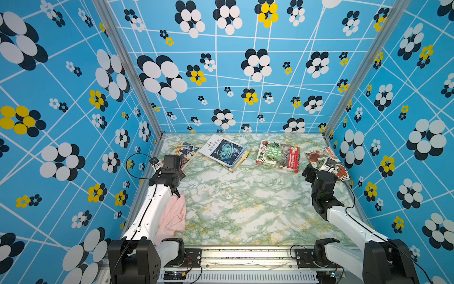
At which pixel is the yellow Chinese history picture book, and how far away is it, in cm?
(231, 169), 102.8 cm
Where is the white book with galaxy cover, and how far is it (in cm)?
(228, 153), 110.0 cm
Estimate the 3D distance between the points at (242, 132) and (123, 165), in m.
0.763
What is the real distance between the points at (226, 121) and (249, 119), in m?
0.156
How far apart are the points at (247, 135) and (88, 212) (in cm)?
92.2
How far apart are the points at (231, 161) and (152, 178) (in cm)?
54.5
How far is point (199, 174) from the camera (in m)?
1.024
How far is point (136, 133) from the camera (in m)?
0.991
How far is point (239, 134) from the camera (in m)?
1.234
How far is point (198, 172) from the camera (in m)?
1.032
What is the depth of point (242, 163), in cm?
106.6
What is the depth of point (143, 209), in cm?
47.8
